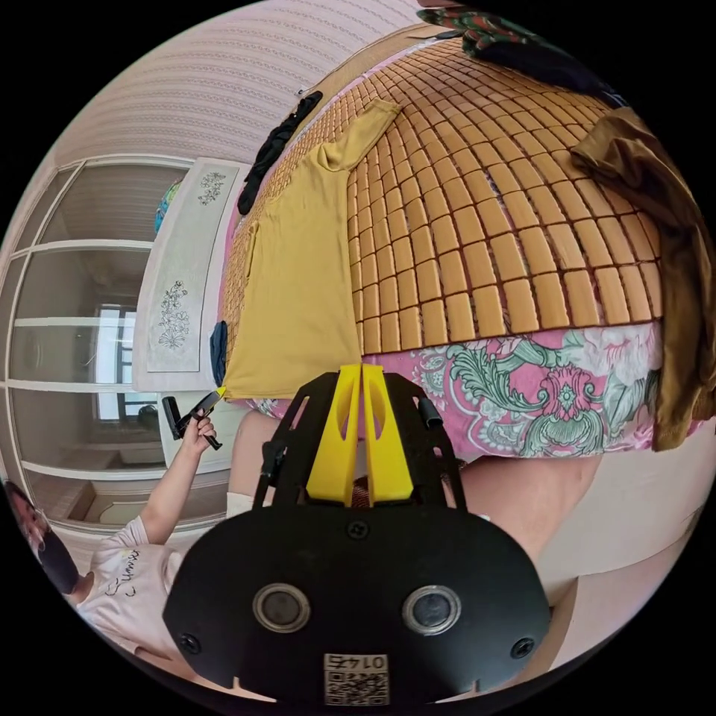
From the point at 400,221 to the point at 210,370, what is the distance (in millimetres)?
991

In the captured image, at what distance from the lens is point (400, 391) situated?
97 mm

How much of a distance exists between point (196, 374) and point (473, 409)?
51.12 inches

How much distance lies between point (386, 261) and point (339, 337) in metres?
0.102

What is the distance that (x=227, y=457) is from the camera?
1.178 m

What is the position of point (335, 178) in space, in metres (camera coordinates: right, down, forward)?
(-0.038, -0.321, 0.276)

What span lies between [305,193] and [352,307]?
338 mm

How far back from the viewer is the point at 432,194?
15.7cm

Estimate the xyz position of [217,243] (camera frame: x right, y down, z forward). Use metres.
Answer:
(-0.918, -0.792, 1.049)

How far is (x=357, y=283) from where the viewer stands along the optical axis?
233 mm

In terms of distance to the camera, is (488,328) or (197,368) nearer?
(488,328)

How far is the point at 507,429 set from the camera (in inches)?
5.21

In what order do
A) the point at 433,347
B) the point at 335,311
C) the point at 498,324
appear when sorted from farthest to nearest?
the point at 335,311 → the point at 433,347 → the point at 498,324

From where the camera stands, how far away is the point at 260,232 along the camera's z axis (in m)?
0.504

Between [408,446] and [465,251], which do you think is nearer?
[408,446]

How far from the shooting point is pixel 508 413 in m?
0.129

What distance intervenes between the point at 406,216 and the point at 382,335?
130mm

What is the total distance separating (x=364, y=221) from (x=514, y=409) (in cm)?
25.6

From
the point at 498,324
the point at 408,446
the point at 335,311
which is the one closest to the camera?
the point at 408,446

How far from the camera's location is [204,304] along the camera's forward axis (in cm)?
100.9

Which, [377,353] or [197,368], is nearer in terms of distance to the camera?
[377,353]

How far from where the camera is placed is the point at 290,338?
1.108 ft

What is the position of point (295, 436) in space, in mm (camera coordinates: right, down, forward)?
(-24, 27, 75)
